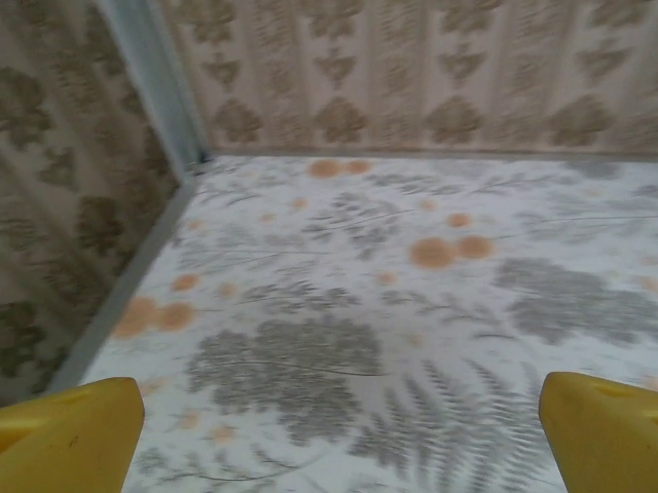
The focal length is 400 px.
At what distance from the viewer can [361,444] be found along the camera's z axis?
26.8 centimetres

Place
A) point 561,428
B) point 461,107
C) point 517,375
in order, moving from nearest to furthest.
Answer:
1. point 561,428
2. point 517,375
3. point 461,107

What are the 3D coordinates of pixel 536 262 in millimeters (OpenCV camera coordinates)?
(184, 14, 360)

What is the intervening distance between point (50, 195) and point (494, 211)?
0.431 meters

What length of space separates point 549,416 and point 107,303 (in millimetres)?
448

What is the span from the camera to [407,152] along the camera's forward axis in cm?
51.4

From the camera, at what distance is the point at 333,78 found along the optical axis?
477mm

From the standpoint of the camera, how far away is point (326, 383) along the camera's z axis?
0.300m

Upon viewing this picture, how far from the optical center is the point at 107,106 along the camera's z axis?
43.2 centimetres

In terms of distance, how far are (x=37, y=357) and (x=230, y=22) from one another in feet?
1.308

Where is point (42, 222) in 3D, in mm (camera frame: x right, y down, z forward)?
(-266, -23, 363)

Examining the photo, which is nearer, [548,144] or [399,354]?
[399,354]

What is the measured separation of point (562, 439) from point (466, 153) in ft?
1.494

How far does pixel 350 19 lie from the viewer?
0.427m

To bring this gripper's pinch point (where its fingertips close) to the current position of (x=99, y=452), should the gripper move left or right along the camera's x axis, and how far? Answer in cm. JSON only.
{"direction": "left", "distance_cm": 4.8}

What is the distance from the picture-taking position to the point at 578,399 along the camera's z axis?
79 mm

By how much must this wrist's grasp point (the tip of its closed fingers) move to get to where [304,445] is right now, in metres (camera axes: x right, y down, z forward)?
(-0.021, 0.101, 0.178)

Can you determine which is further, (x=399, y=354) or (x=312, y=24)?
(x=312, y=24)

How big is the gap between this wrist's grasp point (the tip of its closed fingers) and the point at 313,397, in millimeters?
215

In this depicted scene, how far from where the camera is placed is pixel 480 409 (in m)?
0.276

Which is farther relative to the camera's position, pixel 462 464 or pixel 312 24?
pixel 312 24

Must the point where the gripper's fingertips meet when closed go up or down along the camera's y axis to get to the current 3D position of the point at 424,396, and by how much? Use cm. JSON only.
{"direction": "down", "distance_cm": 7.3}

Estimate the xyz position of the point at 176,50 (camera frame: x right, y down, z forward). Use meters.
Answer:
(-0.189, -0.238, 0.481)

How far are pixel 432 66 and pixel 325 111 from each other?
14.0 cm

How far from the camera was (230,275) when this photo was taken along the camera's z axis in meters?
0.384

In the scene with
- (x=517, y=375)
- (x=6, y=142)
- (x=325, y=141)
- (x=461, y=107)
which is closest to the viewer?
(x=517, y=375)

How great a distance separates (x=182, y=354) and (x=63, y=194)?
203 millimetres
